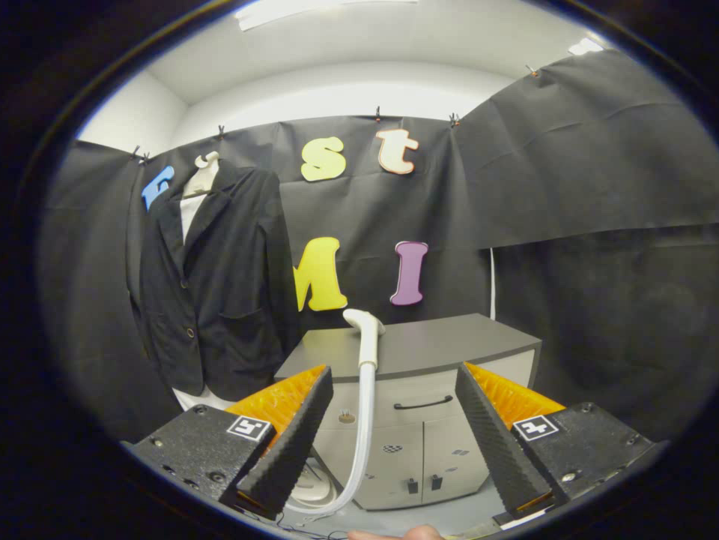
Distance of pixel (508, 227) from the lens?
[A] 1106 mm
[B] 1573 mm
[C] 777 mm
[C]
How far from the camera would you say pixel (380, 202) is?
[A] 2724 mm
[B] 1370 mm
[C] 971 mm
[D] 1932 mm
[C]
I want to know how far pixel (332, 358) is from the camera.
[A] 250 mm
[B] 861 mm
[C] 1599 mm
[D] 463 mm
[D]
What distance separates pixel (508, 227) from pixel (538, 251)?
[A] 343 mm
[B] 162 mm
[B]
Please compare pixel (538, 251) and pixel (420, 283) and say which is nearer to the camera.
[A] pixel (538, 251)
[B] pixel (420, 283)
[A]
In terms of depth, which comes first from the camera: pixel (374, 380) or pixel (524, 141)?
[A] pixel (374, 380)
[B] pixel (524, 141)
[A]
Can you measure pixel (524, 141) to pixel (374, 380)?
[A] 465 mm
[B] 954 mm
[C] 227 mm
[B]
